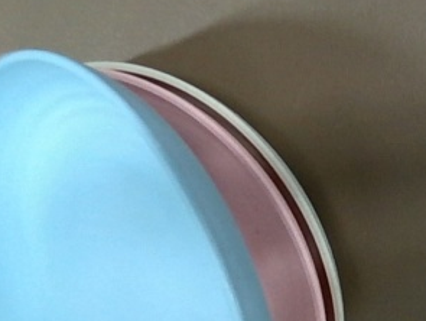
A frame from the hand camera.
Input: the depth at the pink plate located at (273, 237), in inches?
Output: Depth: 7.4 in.
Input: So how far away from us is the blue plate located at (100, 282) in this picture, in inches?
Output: Around 8.6 in.
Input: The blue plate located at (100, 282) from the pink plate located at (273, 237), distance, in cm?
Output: roughly 7.2 cm
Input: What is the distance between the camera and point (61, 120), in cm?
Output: Close to 20.2 cm.
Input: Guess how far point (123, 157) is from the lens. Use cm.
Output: 19.5 cm, roughly.
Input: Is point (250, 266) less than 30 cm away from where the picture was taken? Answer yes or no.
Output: Yes.
